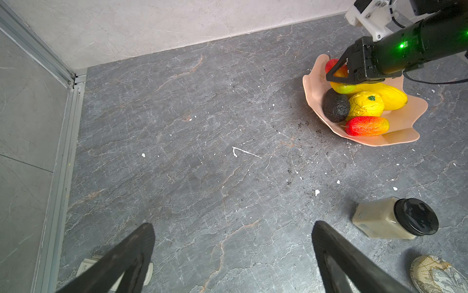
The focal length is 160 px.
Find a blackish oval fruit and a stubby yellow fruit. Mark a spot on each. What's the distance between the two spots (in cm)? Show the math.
Blackish oval fruit: pixel (335, 106), depth ~ 36.4 cm
Stubby yellow fruit: pixel (365, 105), depth ~ 34.9 cm
Difference across the image ~ 5.6 cm
Depth difference = 36.4 - 34.9 = 1.5 cm
Straight-line distance = sqrt(difference across the image**2 + depth difference**2) = sqrt(5.6**2 + 1.5**2) = 5.8 cm
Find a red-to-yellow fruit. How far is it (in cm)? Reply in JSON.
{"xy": [367, 126], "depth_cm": 34.3}
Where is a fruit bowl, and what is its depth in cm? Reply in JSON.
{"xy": [405, 137], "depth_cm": 32.8}
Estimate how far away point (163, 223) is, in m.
0.308
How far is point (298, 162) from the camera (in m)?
0.355
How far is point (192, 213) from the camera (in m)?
0.314
